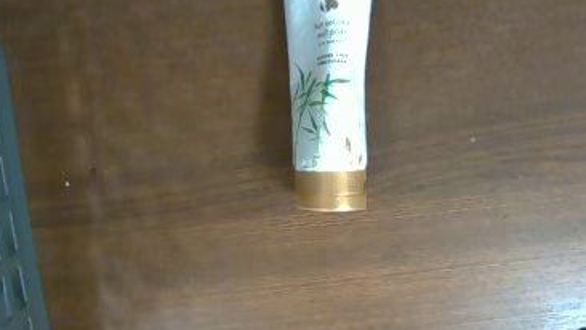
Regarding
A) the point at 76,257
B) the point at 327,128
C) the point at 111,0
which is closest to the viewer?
the point at 327,128

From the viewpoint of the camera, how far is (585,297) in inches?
15.11

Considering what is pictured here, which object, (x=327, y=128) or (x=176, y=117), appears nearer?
(x=327, y=128)

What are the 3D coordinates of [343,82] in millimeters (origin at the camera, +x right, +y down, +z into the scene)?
(32, -51, 325)

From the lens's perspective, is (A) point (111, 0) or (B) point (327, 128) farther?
(A) point (111, 0)

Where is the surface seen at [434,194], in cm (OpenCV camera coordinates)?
(10.4, 2.2, 37.8)

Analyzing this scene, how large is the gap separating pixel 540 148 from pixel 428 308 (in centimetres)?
14.5

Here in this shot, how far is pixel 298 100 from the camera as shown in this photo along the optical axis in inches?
13.37

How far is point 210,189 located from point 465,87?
19.8cm

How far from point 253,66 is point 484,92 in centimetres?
16.5

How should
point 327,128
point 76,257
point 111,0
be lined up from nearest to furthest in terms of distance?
point 327,128 → point 111,0 → point 76,257

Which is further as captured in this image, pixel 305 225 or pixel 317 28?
pixel 305 225

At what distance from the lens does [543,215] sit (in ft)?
1.236

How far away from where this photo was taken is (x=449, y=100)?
369 millimetres

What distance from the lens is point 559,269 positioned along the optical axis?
0.382 metres

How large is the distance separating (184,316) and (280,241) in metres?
0.095

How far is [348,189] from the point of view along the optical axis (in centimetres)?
33.0

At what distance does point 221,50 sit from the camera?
0.370 meters

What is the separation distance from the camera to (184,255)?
39.1 centimetres

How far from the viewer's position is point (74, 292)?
39.7 centimetres

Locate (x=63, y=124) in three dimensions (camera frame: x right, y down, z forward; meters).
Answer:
(-0.165, -0.029, 0.381)

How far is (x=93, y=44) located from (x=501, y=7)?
288 mm

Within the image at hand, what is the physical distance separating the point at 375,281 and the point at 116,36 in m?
0.258
